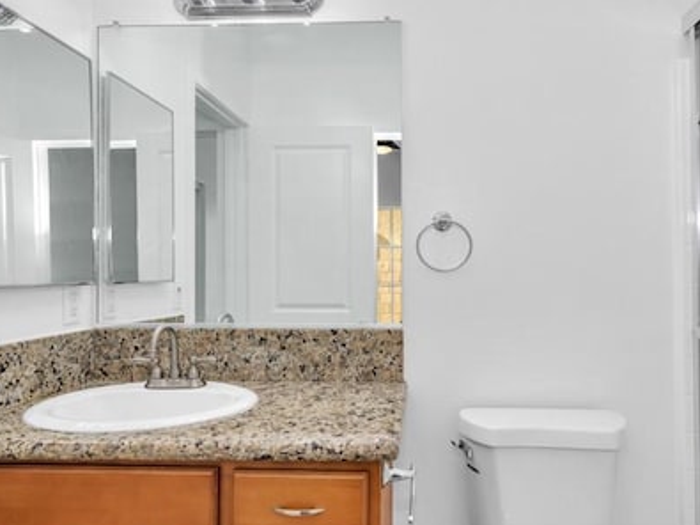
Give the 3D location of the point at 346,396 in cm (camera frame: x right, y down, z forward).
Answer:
(-1, 35, 170)

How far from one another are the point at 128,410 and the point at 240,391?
1.02 ft

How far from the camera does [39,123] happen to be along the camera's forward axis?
1.73m

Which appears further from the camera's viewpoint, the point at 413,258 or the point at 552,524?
the point at 413,258

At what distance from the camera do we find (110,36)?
2033 mm

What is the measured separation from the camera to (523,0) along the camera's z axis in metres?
1.85

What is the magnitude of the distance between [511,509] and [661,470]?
502mm

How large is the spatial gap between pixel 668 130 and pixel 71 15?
1719 mm

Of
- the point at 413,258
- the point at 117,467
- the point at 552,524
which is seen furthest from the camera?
the point at 413,258

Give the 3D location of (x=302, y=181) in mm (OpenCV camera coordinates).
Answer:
(-136, -234, 1930)

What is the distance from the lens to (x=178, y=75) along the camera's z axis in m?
2.01

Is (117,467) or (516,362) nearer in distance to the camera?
(117,467)

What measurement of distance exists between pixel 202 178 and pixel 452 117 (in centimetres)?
76

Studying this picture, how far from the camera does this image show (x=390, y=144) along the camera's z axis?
1.89m

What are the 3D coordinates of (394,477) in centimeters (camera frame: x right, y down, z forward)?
(10, 46, 140)

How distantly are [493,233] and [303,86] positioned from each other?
2.30ft

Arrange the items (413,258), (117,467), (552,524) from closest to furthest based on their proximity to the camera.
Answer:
(117,467) < (552,524) < (413,258)

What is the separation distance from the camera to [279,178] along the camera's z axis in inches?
76.3

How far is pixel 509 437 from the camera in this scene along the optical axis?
160 cm

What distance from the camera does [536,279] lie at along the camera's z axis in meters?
1.83

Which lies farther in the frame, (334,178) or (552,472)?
(334,178)

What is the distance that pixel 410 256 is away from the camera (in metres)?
1.88

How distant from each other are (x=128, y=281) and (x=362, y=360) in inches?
29.0
